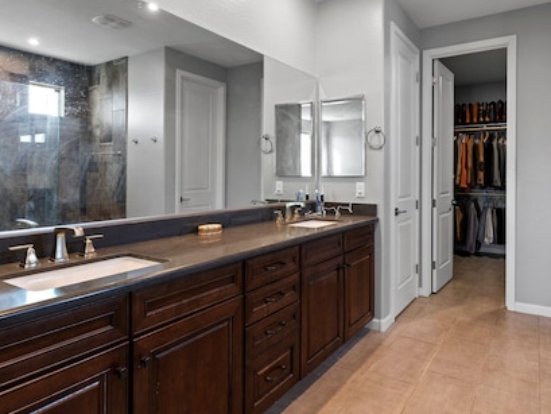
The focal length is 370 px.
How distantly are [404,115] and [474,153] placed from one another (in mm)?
2428

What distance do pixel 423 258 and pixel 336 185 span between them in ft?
4.33

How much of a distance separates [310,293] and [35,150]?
1.48 meters

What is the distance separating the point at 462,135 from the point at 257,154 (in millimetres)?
3883

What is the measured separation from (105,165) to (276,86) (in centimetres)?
140

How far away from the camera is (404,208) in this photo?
3252mm

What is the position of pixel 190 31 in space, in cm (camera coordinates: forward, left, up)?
(212, 47, 100)

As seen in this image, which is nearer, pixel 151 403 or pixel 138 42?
pixel 151 403

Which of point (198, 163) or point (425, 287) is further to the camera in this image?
point (425, 287)

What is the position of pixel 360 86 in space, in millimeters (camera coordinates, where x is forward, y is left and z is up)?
(2919, -697, 978)

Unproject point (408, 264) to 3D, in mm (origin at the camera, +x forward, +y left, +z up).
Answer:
(3416, -1259, -538)

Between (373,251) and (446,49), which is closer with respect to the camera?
(373,251)

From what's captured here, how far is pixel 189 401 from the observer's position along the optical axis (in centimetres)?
147

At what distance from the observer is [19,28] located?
1546 mm

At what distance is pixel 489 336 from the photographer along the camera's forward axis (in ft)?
9.07

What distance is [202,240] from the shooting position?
6.47 feet

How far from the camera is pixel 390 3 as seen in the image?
113 inches

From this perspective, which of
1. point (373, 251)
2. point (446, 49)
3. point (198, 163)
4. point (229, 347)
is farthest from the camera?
point (446, 49)

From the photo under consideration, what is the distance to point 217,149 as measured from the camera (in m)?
2.41

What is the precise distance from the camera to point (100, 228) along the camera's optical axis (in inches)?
70.2

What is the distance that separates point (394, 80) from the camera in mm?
2956

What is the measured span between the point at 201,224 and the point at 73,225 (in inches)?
27.4

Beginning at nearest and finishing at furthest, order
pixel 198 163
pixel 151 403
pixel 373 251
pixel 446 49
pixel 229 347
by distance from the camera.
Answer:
pixel 151 403
pixel 229 347
pixel 198 163
pixel 373 251
pixel 446 49
